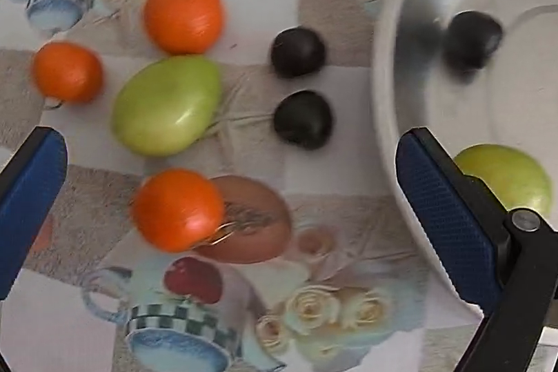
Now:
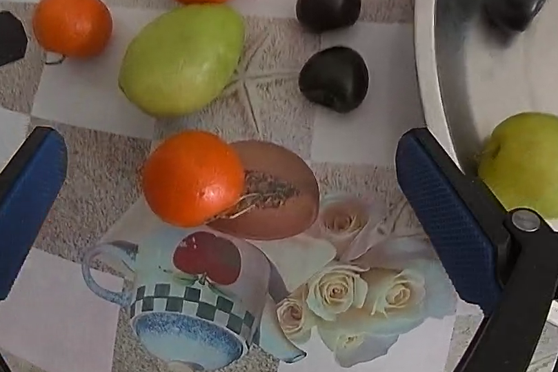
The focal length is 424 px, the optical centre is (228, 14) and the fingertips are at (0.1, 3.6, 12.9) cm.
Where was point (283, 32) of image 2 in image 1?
[258, 78]
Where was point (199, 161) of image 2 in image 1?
[182, 194]
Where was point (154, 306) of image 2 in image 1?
[147, 324]
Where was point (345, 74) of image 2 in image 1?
[314, 116]
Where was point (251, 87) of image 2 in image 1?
[229, 129]
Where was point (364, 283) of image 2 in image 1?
[336, 300]
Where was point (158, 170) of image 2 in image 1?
[146, 201]
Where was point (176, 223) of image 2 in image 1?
[165, 249]
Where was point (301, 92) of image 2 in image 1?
[275, 132]
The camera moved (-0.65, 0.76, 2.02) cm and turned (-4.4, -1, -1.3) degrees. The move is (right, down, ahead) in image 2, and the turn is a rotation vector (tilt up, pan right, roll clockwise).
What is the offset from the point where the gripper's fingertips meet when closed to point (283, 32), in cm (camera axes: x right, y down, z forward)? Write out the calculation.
In image 1: (258, 78)
Lens distortion: small
Without the rotation = (258, 78) rotated by (4.4, 1, 1.3) degrees = (264, 46)
Shift in x = 264 - 283 = -19 px
Pixels from centre = 264 - 228 = 36 px
Depth = (focal length * move right - pixels from centre * move ahead) / shift = (424 * (-0.65) - 36 * 2.02) / (-19) = (-275.6 - 72.72) / (-19) = -348.32 / (-19) = 18.3 cm
Right of the camera = (x - centre x) * depth / focal length = (283 - 228) * 18.3 / 424 = 2.4 cm
Down from the camera = (y - centre y) * depth / focal length = (32 - 14) * 18.3 / 424 = 0.8 cm
From the fingertips = (right, down, depth) - fingertips = (2.4, 0.8, 18.3) - (0.1, 3.6, 12.9) = (2.3, -2.8, 5.4) cm
Between the fingers? no
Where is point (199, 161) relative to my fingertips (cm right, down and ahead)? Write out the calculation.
In image 1: (182, 194)
Lens distortion: too large to triangulate
Estimated depth ~ 13.4 cm
Right of the camera ~ -1.0 cm
Down from the camera ~ 4.9 cm
From the fingertips = (right, down, depth) - fingertips = (-1.0, 4.9, 13.4) - (0.1, 3.6, 12.9) = (-1.1, 1.3, 0.5) cm
Between the fingers? maybe
